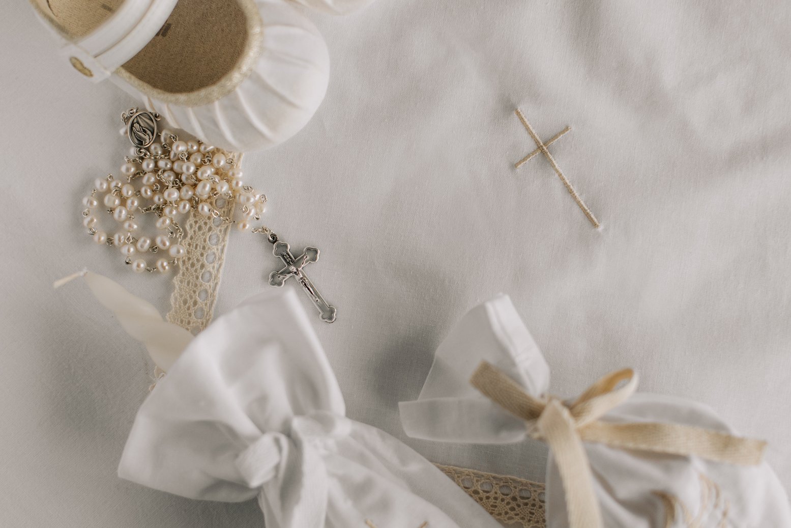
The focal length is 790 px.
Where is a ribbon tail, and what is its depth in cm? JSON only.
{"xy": [676, 440], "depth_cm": 22.6}
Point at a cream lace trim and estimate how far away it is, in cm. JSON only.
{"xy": [202, 267], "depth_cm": 28.2}
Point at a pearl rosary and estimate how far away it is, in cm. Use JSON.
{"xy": [166, 192], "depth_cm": 27.9}
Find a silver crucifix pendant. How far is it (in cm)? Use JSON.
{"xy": [300, 275], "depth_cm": 27.7}
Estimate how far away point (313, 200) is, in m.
0.281
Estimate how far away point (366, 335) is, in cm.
27.8
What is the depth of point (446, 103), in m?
0.278
